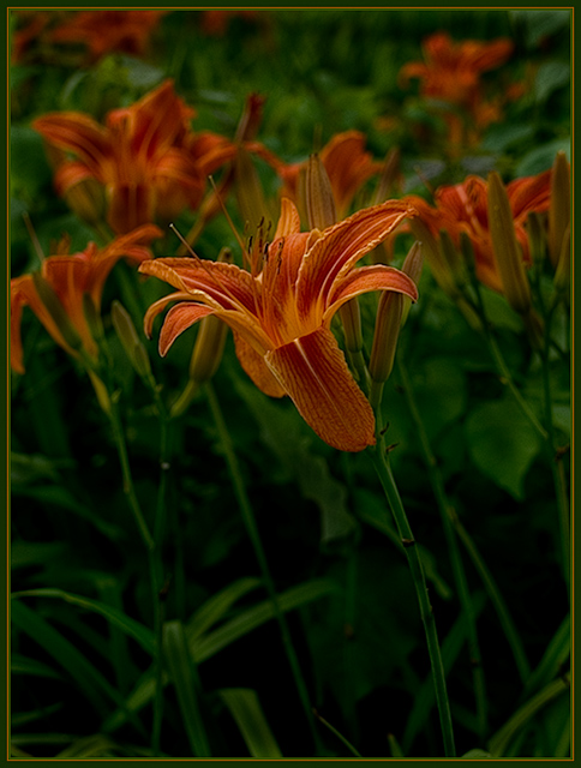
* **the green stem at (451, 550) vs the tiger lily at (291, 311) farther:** green stem
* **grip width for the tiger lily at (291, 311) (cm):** 11.2
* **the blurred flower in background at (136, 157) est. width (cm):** 10.8
